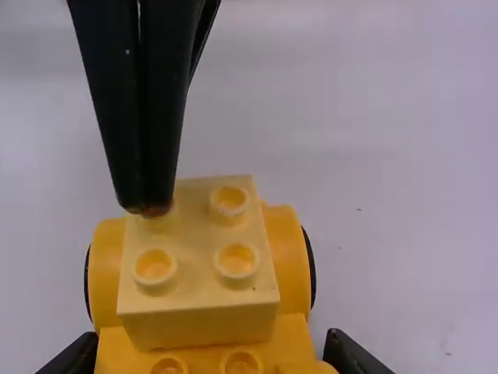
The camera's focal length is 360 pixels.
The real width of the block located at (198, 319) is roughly 0.033 metres.
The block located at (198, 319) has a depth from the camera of 0.075 metres.
